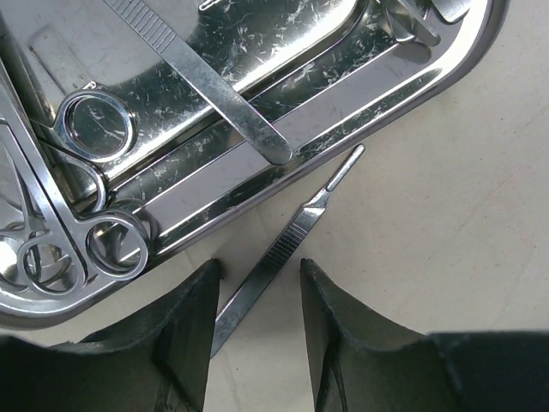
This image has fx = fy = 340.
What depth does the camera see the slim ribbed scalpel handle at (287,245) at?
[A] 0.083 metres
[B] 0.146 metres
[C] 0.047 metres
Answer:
B
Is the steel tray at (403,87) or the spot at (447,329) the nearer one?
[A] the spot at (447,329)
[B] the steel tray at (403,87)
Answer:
B
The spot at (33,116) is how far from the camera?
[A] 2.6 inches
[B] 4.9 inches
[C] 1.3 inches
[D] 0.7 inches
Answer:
B
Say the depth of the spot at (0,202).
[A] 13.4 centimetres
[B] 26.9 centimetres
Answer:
A
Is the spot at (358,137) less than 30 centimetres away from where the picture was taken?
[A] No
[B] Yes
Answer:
B
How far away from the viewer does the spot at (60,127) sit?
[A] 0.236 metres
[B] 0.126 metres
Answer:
B
